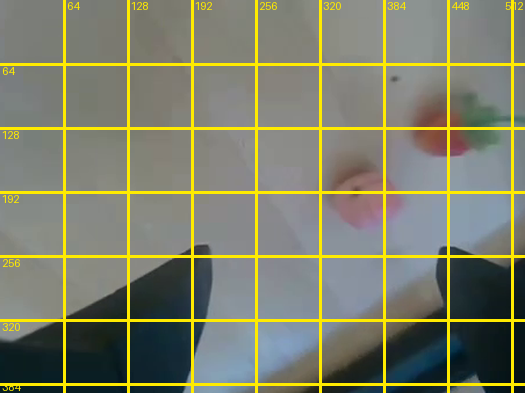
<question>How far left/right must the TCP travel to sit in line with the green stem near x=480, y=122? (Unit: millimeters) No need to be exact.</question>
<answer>right: 80 mm</answer>
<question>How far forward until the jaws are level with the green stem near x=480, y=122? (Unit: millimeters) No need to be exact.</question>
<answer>82 mm</answer>
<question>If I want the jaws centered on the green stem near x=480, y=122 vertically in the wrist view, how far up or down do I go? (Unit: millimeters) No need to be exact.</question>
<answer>up: 33 mm</answer>
